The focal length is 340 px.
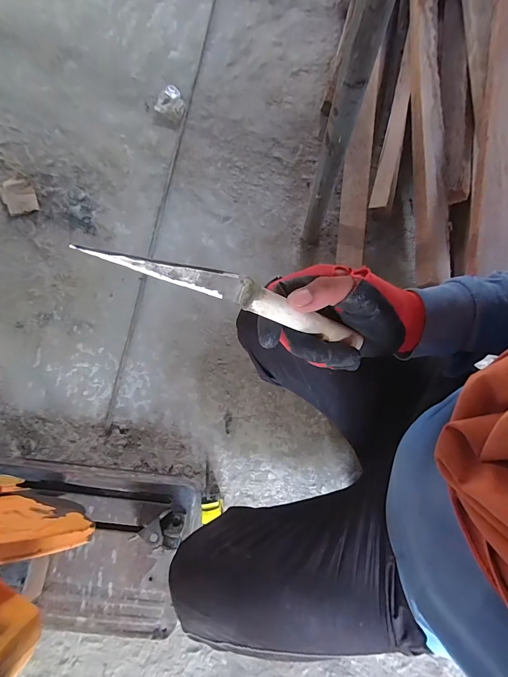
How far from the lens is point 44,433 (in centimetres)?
76.9

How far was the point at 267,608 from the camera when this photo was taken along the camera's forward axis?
0.394 meters

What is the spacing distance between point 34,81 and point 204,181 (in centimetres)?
61.1

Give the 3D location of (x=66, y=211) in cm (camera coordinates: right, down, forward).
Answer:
(-49.3, -33.3, 93.1)

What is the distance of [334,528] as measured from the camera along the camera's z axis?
0.448m

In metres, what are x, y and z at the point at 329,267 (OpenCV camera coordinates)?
(0.067, -0.062, 0.300)

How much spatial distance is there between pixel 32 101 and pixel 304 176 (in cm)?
82.5

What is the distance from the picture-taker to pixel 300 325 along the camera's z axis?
276 mm

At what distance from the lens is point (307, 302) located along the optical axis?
0.262 m

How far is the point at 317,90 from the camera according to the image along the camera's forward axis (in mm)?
1040

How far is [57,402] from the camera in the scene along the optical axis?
787mm

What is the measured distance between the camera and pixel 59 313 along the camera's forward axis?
0.849m

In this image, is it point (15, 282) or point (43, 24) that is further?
point (43, 24)

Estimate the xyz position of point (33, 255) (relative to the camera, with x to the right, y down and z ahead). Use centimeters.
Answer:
(-56.2, -20.9, 89.8)

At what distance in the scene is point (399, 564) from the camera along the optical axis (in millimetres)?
343

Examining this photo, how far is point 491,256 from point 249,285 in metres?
0.650

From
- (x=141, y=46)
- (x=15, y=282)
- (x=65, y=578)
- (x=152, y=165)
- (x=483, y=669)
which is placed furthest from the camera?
(x=141, y=46)

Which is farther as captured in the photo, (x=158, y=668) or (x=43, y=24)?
(x=43, y=24)

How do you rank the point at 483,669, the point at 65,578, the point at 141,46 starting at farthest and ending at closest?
1. the point at 141,46
2. the point at 65,578
3. the point at 483,669

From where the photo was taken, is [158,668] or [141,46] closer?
[158,668]

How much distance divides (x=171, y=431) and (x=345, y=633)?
504mm

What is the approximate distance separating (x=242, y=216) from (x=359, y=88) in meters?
0.447

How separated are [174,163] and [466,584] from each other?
107.3 cm
